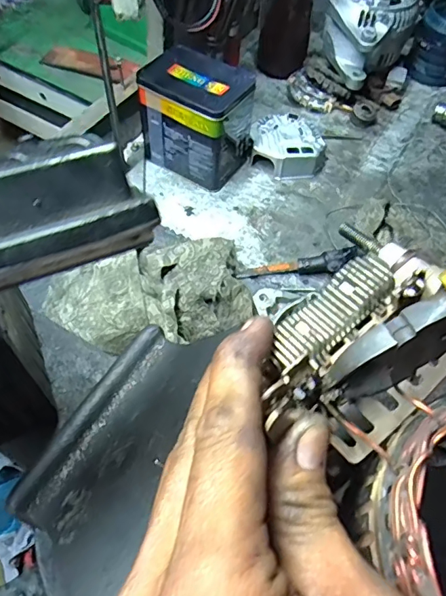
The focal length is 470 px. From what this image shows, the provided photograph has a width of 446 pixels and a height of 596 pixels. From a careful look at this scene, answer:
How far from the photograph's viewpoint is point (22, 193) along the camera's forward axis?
11.6 centimetres

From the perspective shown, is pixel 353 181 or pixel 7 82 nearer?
pixel 353 181

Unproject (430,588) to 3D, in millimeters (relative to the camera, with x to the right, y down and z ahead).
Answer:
(61, 85, 138)

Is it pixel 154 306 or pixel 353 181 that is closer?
pixel 154 306

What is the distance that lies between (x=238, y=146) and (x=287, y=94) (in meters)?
0.199

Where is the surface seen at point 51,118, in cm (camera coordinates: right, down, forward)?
(-37.3, -39.1, 102.3)

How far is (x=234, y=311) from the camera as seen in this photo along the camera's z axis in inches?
19.55

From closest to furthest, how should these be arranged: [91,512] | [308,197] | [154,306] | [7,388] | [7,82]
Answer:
[91,512]
[7,388]
[154,306]
[308,197]
[7,82]

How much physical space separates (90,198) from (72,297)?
39.3 centimetres

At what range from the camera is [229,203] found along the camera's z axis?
63.6 cm

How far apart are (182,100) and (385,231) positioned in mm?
299

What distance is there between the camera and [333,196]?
2.149ft

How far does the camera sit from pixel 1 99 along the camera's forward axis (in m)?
1.045

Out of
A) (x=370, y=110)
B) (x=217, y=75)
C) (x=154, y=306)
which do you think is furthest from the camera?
(x=370, y=110)

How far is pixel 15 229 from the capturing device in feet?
0.385

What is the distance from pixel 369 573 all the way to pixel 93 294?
0.402 m

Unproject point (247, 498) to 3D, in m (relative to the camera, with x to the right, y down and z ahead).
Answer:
(0.007, 0.053, 0.124)

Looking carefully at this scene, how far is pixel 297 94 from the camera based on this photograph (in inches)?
29.59

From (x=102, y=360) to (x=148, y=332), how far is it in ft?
0.185

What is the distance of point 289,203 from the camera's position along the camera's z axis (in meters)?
0.640

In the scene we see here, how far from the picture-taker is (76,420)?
0.990ft

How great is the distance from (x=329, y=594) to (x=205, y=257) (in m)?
0.416

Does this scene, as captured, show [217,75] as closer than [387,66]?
Yes
